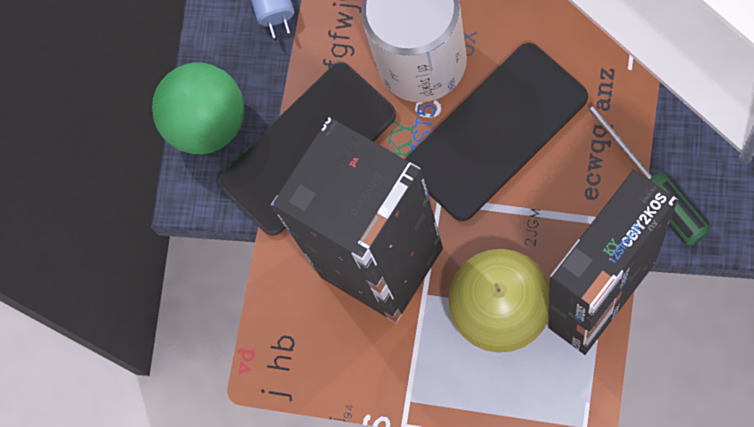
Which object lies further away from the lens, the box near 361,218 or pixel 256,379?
Pixel 256,379.

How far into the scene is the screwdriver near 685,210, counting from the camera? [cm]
105.0 cm.

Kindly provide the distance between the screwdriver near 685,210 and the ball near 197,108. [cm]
38.4 cm.

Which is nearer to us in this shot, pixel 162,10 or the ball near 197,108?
The ball near 197,108.

